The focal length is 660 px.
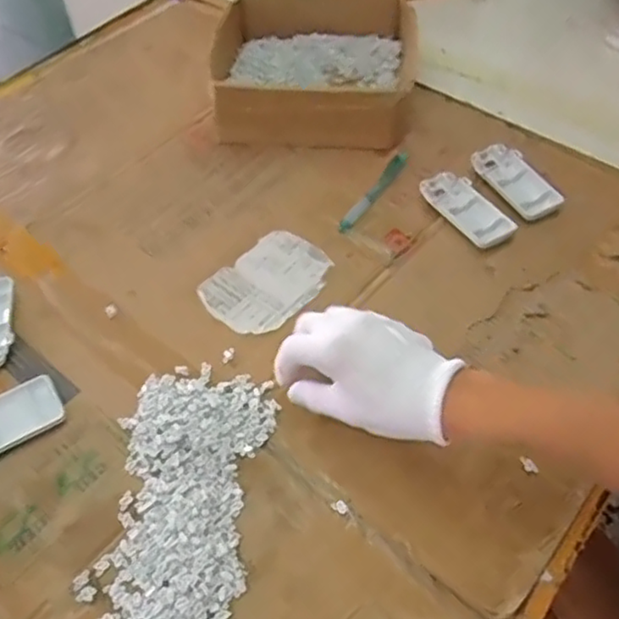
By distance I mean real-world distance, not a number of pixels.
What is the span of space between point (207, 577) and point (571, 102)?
597 mm

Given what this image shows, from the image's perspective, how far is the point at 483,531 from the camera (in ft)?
1.50

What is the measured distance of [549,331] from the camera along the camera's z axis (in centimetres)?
55.6

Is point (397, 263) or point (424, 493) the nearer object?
point (424, 493)

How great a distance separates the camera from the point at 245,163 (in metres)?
0.68

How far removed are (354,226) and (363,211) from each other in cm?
2.1

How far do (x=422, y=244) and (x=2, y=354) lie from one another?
374 millimetres

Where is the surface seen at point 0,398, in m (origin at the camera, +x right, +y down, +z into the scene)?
(-0.237, 0.068, 0.499)

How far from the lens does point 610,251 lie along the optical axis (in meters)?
0.60

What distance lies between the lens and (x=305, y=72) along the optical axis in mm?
761

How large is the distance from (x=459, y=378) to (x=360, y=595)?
0.15m

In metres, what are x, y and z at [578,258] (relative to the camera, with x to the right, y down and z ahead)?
(0.243, -0.046, 0.602)

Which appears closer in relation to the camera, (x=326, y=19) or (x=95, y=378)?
(x=95, y=378)

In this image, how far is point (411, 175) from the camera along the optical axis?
65.2 centimetres

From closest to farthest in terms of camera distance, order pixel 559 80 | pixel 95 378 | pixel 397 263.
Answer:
pixel 95 378 → pixel 397 263 → pixel 559 80

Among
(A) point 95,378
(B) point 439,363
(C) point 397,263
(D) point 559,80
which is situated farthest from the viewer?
(D) point 559,80

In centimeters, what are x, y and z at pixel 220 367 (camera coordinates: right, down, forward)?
(-7.2, 4.7, 53.0)

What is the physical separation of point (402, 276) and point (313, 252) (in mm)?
84

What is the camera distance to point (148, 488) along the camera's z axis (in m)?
0.46

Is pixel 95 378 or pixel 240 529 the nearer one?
pixel 240 529

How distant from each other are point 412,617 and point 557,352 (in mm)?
244

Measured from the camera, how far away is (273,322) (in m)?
0.56

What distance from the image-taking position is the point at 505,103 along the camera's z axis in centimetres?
71.9
